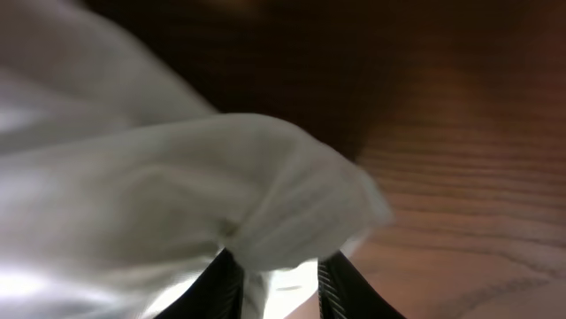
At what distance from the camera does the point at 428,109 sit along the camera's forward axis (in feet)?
0.34

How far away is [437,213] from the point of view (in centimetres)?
12.2

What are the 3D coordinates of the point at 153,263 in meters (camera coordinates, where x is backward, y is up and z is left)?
(-0.122, -0.045, 0.054)

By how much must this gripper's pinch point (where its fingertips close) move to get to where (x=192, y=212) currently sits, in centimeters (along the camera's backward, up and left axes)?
(-1.6, 1.4, 3.4)

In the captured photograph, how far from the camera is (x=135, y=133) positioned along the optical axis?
0.10 m

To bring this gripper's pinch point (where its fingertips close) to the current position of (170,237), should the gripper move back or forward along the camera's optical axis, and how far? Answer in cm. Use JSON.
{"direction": "forward", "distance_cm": 2.2}

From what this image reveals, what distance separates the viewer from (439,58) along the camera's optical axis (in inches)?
3.78

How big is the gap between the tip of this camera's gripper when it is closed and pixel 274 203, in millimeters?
20

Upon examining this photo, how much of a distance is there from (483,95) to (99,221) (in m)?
0.15

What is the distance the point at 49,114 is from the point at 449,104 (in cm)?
14.3

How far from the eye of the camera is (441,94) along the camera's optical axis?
10.1cm

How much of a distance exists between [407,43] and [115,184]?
11.6 cm

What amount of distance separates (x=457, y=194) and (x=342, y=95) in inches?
2.59

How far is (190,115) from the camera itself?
0.321 feet

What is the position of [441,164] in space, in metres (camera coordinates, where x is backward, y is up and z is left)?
(-0.113, -0.002, -0.064)

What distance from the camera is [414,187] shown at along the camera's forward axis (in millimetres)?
117

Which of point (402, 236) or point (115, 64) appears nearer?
point (115, 64)

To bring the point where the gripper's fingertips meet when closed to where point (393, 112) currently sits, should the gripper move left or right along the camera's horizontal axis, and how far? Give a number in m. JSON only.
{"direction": "right", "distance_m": 0.041}

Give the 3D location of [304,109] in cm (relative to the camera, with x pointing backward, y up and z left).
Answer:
(-10.4, 1.8, -0.9)

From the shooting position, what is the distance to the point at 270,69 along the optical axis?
98 millimetres

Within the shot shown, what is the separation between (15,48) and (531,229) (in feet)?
0.69

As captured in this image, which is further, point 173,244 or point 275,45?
point 173,244

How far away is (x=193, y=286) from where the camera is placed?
64mm

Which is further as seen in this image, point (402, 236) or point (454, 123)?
point (402, 236)

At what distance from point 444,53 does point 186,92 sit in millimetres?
88
